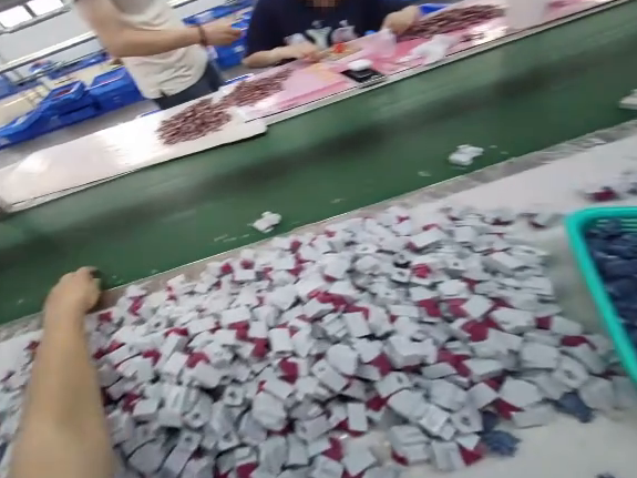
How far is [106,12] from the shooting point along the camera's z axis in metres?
0.70

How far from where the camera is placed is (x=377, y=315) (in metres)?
0.35

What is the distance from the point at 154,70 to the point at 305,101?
655 mm

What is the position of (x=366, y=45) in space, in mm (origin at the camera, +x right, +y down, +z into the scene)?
(138, -696, 896)

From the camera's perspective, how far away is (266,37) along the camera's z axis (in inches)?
39.13

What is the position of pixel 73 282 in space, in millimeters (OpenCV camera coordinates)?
(-341, 85, 454)

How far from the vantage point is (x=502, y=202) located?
18.96 inches

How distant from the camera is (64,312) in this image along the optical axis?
383mm

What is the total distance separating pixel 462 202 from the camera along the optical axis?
0.49 metres

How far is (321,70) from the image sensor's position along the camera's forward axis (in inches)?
36.01

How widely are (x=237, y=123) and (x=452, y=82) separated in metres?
0.47

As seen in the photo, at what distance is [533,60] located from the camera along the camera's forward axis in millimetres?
744

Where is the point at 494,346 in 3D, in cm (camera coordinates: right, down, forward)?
(13.1, 10.6, 34.3)

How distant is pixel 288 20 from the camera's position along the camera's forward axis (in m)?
0.98
